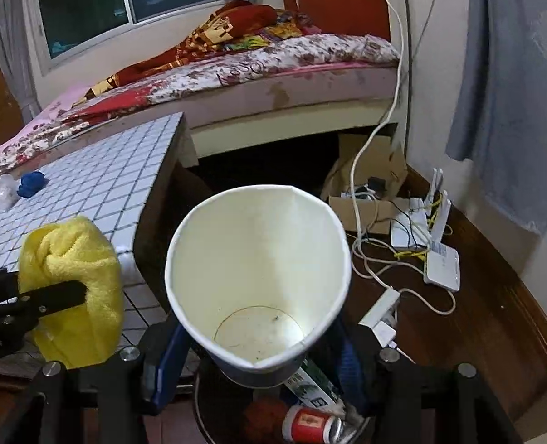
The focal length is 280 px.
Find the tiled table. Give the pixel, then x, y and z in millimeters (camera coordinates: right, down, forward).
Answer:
[96, 184], at (-283, -62, 380)

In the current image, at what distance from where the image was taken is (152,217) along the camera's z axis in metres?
0.291

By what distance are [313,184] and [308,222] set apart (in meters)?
0.987

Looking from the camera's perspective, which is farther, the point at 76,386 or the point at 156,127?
the point at 156,127

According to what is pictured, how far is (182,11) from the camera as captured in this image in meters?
1.581

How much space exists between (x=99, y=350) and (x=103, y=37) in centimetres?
239.2

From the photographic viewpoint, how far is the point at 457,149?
0.491m

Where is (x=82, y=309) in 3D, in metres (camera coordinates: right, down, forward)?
(-0.122, 0.057, 0.142)

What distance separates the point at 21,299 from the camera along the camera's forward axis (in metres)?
0.109

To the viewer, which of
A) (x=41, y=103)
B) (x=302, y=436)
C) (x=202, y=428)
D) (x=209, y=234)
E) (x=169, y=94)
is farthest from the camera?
(x=41, y=103)

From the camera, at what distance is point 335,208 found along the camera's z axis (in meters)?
0.804

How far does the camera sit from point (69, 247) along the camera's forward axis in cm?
14.2

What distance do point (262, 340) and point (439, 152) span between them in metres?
0.889

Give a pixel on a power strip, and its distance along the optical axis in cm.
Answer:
[378,310], 55.0 cm

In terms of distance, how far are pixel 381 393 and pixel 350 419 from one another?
445mm

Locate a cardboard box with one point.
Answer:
(368, 187)

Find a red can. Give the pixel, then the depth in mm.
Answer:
(309, 425), 349 mm

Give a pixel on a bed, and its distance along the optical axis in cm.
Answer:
(278, 66), 70.2 cm

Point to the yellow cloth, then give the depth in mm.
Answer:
(82,252), 145 mm

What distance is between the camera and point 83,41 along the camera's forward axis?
1486mm

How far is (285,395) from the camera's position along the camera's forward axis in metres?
0.426

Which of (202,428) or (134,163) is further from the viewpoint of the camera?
(134,163)

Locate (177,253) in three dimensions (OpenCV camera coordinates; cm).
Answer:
(-3.4, 1.1, 9.5)
